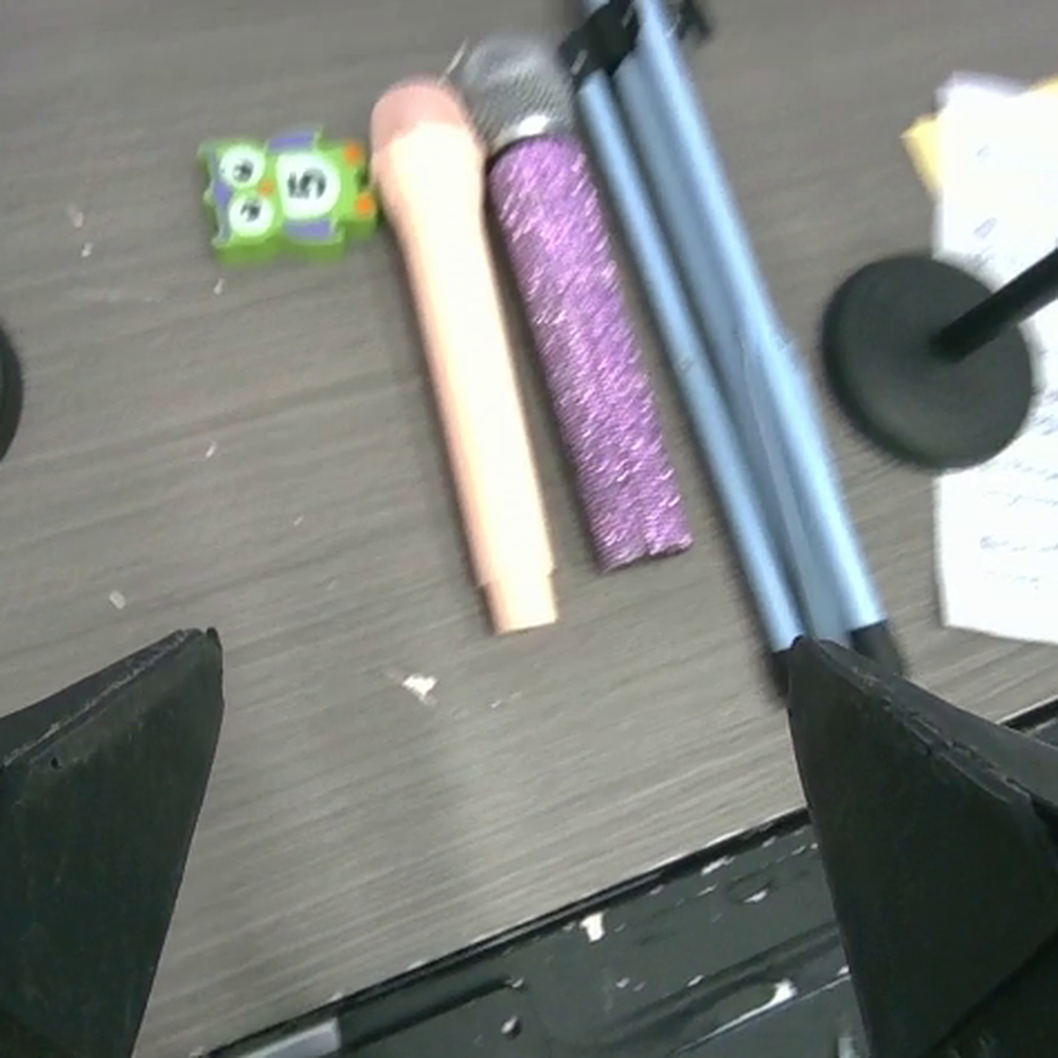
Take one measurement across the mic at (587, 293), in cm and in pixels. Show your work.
Actual size: about 4.1 cm
Endpoints: (527, 311), (621, 283)
Size in pixels = sqrt((621 - 527)^2 + (311 - 283)^2) = 98 px
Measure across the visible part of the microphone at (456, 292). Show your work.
Actual size: about 23.1 cm
Endpoints: (409, 80), (531, 626)
Size in pixels = sqrt((531 - 409)^2 + (626 - 80)^2) = 559 px
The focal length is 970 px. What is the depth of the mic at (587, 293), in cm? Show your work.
Depth = focal length * actual size / size in pixels = 970 * 4.1 / 98 = 40.6 cm
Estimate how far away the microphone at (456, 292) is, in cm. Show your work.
Depth = focal length * actual size / size in pixels = 970 * 23.1 / 559 = 40.1 cm
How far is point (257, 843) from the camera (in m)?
0.36
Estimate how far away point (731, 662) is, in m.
0.41
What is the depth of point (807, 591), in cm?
39.3
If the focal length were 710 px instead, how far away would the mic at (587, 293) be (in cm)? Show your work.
Depth = focal length * actual size / size in pixels = 710 * 4.1 / 98 = 29.7 cm
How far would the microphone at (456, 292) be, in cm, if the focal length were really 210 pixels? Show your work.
Depth = focal length * actual size / size in pixels = 210 * 23.1 / 559 = 8.7 cm
